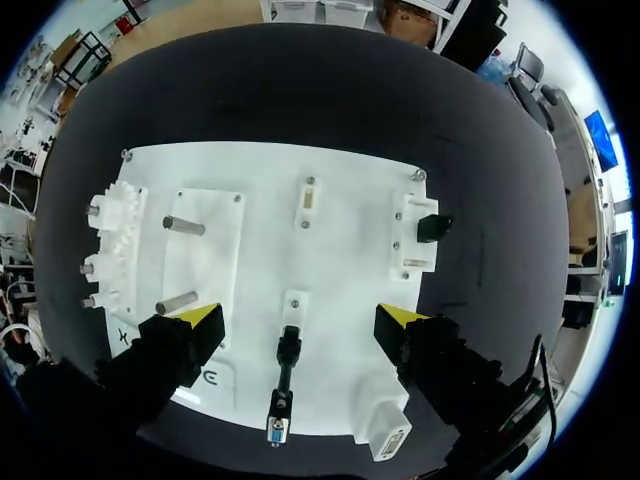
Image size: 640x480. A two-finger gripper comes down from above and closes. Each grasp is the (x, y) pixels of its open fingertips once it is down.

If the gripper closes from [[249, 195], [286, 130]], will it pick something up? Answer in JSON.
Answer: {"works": false, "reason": "misses"}

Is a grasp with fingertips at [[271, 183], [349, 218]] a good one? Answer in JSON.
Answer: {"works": true}

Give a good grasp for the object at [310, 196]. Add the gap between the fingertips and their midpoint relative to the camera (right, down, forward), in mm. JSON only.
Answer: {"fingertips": [[282, 201], [332, 203]], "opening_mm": 34, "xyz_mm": [0, -22, 145]}

